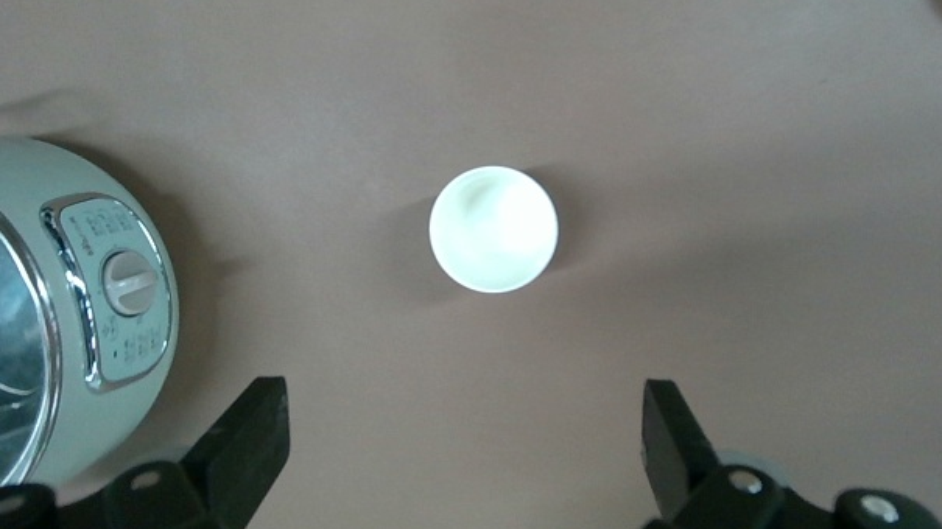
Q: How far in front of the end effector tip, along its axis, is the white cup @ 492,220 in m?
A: 0.259
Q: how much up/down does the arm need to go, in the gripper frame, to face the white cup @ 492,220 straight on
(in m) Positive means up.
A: 0.015
